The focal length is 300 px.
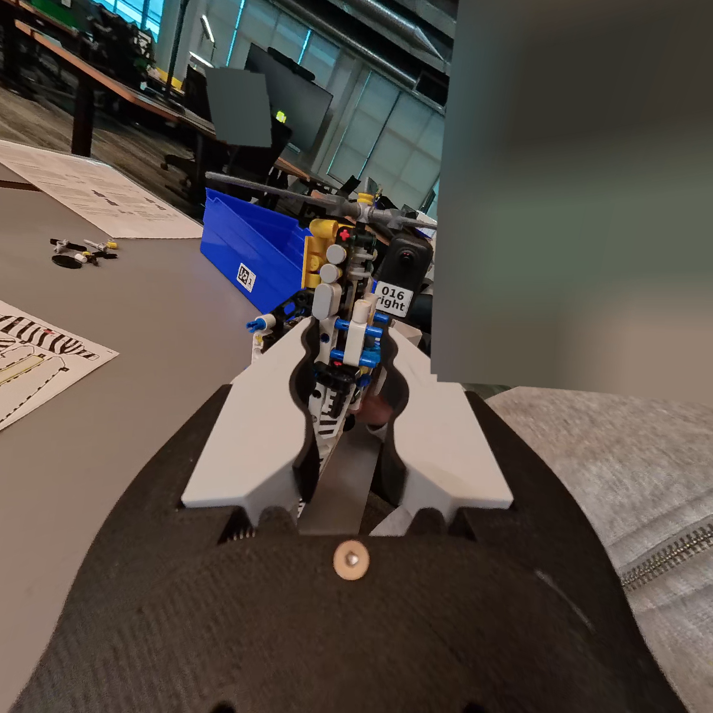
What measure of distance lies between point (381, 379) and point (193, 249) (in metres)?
0.472

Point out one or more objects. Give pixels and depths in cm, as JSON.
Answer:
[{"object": "lego helicopter", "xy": [328, 300], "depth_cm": 13.4}, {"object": "printed sheet", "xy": [96, 193], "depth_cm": 49.6}, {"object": "grey table", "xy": [154, 308], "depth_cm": 34.6}, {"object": "blue bin", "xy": [247, 247], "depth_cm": 44.7}]

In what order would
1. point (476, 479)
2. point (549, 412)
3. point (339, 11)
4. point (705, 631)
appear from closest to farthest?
1. point (476, 479)
2. point (705, 631)
3. point (549, 412)
4. point (339, 11)

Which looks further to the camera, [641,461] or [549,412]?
[549,412]

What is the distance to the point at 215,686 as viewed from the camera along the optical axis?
0.038m

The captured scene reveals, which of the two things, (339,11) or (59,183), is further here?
(339,11)

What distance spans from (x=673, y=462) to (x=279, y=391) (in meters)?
0.177

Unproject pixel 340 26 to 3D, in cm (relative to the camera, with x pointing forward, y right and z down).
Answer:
(477.0, -25.8, -526.1)

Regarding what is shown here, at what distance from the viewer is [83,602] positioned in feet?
0.158

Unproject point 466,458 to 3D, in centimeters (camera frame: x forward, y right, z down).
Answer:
(7.2, 2.6, 2.5)

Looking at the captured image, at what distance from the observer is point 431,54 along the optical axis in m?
4.060

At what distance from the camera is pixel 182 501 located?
0.206 ft

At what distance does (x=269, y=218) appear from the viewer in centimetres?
59.2

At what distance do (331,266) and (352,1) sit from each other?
6.068 metres

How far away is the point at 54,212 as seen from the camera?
39.6 centimetres

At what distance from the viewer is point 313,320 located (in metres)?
0.131

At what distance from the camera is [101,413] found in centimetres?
22.4

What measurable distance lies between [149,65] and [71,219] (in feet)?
19.739
